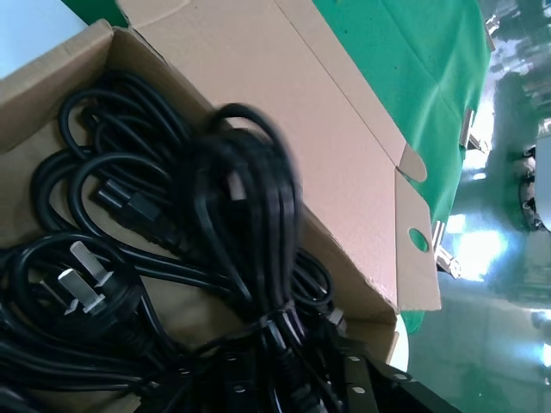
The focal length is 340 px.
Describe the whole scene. An open cardboard box holds several bundled black power cables, with a plug's metal prongs visible on the left. The box rests on a green surface with metal clips along its edge. Beyond it is a shiny, reflective greenish floor.
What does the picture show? It shows an open cardboard box filled with coiled black power cords, sitting on a green-covered surface.
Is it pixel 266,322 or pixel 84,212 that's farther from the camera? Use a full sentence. Between pixel 266,322 and pixel 84,212, the more distant from the lens is pixel 84,212.
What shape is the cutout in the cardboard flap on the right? The cutout is oval.
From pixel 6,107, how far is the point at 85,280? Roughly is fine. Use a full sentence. Measured in 3D, the distance from pixel 6,107 to the point at 85,280 is 78mm.
